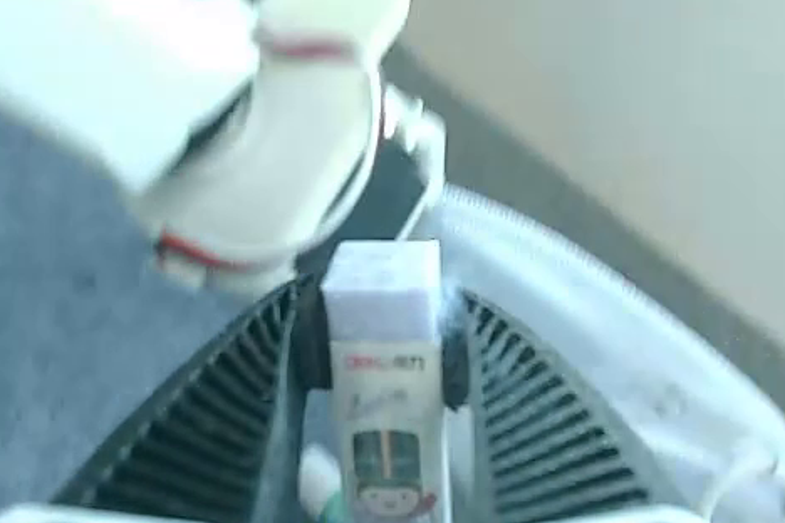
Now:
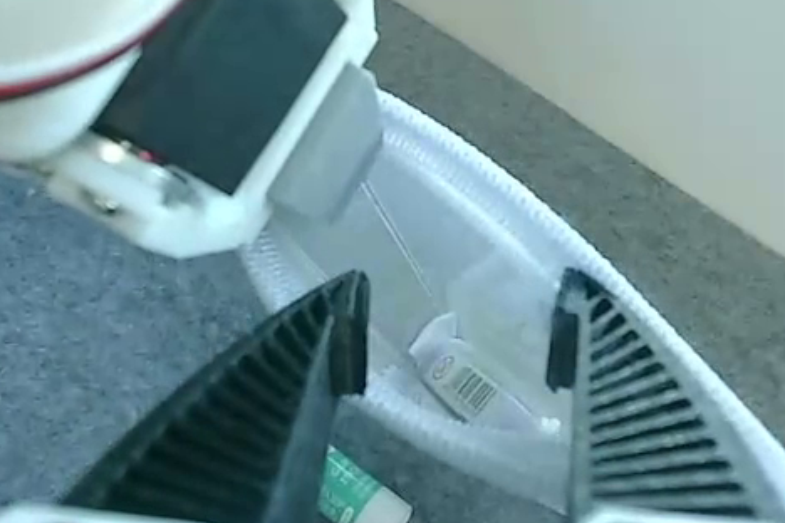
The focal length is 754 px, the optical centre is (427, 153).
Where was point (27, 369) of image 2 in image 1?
hidden
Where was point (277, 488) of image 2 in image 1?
on the gripper
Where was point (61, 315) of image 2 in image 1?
hidden
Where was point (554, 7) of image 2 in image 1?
[600, 162]
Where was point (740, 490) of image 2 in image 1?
on the gripper
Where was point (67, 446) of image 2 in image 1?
hidden
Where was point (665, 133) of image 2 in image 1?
[698, 282]
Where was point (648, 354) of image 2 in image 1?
on the gripper
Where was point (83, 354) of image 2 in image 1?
hidden
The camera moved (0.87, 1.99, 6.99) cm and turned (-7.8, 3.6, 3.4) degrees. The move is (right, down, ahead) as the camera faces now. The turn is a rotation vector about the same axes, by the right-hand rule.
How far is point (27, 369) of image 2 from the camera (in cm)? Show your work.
Match in image 1: hidden, so can't triangulate
Depth by eye ≈ 28.7 cm
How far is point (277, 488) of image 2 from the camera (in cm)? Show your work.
Match in image 1: it moves with the camera, so can't triangulate
Depth by eye ≈ 8.4 cm
